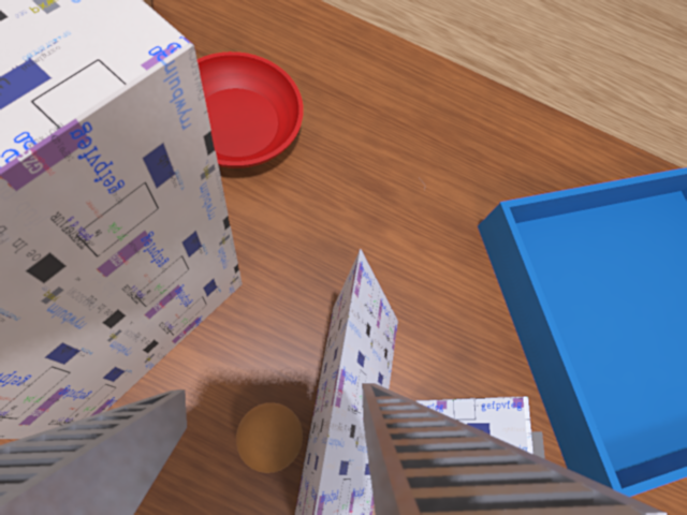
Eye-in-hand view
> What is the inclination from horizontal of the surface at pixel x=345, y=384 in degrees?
About 68 deg
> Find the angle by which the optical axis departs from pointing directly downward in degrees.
About 22 deg
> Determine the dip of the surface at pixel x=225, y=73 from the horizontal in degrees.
About 43 deg
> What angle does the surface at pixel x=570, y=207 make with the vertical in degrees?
About 0 deg
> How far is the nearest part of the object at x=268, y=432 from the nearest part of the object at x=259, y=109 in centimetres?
About 17 centimeters
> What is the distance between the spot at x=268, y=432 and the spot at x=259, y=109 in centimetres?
About 25 centimeters
